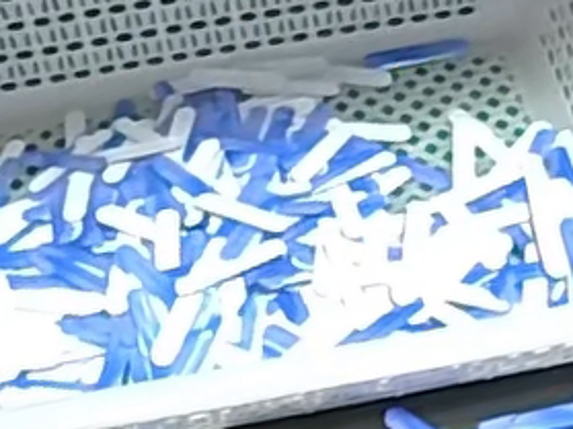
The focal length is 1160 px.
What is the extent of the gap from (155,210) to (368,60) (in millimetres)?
158

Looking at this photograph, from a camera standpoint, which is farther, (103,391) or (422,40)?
(422,40)

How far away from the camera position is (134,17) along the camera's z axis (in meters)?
0.60

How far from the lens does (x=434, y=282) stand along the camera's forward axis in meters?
0.51

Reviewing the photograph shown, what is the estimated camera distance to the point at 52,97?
0.62 metres

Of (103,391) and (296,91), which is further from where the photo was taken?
(296,91)

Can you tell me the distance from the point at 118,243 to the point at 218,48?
0.14m

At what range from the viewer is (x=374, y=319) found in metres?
0.49

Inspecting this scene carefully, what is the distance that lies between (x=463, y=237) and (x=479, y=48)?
0.13m

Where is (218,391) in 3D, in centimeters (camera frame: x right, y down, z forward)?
(-2.8, 7.2, 47.6)

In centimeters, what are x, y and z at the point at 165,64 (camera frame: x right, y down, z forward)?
(-6.4, -7.9, 61.5)

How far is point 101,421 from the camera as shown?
46.9 centimetres

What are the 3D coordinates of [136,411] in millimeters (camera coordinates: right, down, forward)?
(-61, 80, 472)

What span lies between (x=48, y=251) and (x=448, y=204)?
0.617 ft

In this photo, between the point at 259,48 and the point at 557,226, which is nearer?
the point at 557,226

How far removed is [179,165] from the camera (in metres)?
0.56

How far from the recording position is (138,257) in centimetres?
51.7

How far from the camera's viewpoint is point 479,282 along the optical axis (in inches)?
20.05

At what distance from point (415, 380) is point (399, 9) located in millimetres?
224

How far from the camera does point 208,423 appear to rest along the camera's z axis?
47.1cm

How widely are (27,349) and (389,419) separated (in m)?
0.16
